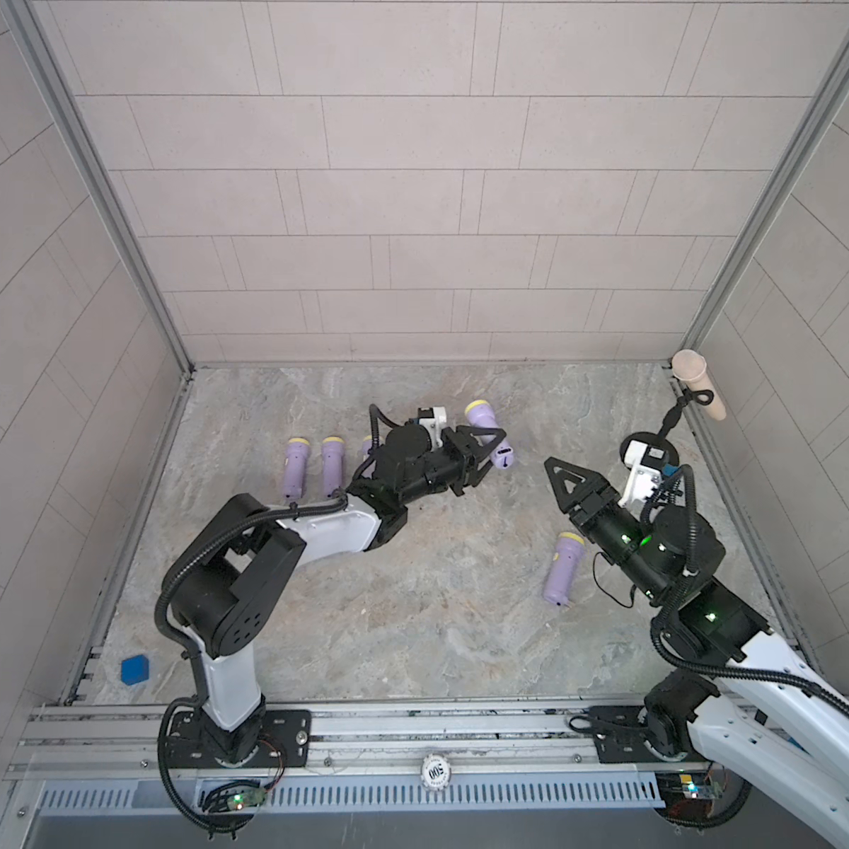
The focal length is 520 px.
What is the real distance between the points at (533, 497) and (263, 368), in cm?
66.2
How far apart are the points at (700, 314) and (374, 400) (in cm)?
73.4
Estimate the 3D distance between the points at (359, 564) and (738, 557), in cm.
65.9
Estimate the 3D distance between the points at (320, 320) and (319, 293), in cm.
7.1
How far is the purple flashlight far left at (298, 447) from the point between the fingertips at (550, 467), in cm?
50.2
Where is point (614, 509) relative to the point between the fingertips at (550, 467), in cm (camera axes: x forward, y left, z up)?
-7.7, -5.7, -4.2
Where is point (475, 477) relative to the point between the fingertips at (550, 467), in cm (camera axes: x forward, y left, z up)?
6.3, 9.6, -2.2
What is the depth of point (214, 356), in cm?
122.3
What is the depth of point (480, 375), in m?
1.198
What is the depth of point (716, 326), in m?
1.127
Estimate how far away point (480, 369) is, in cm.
120.5
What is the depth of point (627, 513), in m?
0.635
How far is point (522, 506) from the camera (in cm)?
97.6
